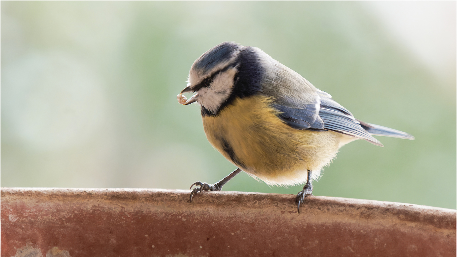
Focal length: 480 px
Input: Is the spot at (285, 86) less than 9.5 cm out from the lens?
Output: no
